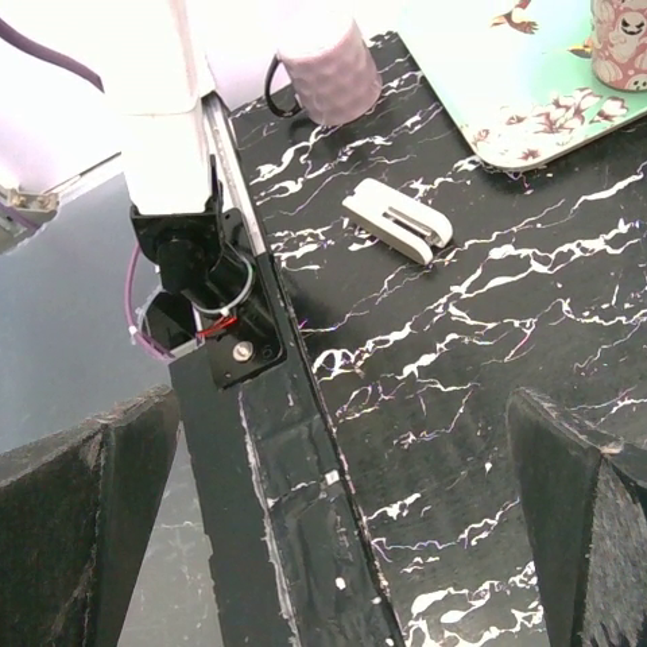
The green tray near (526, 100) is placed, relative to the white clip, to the right in this shot.
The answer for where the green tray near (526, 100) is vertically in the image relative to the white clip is up.
